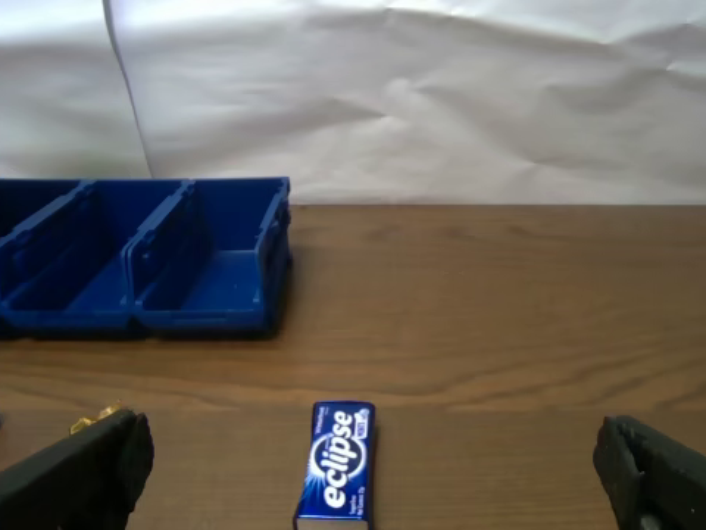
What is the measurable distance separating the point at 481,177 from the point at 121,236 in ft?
1.37

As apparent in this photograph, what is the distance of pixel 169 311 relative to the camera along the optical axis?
370mm

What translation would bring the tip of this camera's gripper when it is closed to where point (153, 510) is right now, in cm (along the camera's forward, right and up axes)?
(16.8, -11.4, -10.3)

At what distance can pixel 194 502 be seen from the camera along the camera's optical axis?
26.9 centimetres

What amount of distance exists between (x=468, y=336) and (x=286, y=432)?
0.16m

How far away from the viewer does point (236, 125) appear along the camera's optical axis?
0.58m

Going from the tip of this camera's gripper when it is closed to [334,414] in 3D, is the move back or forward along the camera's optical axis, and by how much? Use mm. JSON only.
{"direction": "forward", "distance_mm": 190}

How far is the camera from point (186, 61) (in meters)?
0.54

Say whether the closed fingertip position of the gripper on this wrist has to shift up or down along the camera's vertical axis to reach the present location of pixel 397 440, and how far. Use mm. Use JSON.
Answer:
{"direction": "down", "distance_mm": 79}

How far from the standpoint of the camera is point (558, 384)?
334 millimetres

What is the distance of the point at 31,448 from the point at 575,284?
1.459 ft

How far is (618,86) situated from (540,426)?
425 mm

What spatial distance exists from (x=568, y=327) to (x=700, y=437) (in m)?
0.12

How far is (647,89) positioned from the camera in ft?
1.74

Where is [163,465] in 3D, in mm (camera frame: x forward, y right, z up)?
(291, -112, -120)

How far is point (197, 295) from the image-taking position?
1.456ft

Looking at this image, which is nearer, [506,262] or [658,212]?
[506,262]

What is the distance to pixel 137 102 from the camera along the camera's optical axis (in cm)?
56.6

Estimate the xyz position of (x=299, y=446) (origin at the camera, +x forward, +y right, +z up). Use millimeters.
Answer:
(299, -33, -113)

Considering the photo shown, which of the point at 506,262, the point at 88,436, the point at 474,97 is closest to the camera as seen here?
the point at 88,436

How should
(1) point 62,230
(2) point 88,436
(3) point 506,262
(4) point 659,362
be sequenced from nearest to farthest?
(2) point 88,436
(4) point 659,362
(1) point 62,230
(3) point 506,262

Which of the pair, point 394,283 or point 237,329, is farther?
point 394,283

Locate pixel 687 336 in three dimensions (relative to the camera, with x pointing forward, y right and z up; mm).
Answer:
(375, 273, -58)

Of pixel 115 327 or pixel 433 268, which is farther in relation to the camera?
pixel 433 268

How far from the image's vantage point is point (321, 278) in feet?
1.54

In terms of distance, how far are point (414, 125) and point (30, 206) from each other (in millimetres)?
417

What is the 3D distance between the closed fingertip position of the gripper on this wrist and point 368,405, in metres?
0.20
